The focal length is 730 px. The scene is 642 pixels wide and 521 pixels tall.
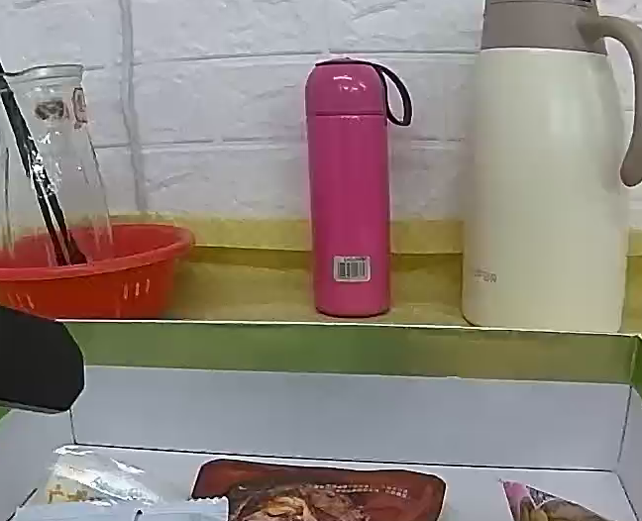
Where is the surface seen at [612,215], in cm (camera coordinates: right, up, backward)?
(21.1, 3.8, -50.6)

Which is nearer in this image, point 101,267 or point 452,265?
point 101,267

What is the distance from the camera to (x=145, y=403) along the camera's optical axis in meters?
0.342

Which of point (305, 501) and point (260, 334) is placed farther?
point (260, 334)

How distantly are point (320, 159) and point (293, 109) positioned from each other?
87 millimetres

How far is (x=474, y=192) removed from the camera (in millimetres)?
555

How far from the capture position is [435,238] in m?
0.627

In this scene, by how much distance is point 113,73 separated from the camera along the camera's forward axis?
64.5cm

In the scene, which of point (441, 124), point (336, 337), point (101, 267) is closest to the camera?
point (336, 337)

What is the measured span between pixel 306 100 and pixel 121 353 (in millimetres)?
300

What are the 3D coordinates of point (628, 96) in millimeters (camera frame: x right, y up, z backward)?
(250, 136, -550)

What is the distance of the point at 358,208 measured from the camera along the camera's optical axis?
56.8 centimetres

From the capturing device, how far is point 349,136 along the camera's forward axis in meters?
0.558

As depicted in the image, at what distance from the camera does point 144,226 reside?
25.42 inches

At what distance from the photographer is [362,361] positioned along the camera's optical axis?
32.5 centimetres

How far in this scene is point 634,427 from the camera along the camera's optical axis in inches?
11.96

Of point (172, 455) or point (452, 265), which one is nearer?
point (172, 455)

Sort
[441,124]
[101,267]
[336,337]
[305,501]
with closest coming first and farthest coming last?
[305,501] < [336,337] < [101,267] < [441,124]

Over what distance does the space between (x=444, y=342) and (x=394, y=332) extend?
2.2 centimetres

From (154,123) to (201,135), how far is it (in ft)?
0.150

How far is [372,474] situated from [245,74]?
42.6 centimetres

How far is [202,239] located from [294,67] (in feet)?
0.571

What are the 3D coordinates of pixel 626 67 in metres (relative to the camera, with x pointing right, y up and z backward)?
(0.251, 0.160, -0.552)
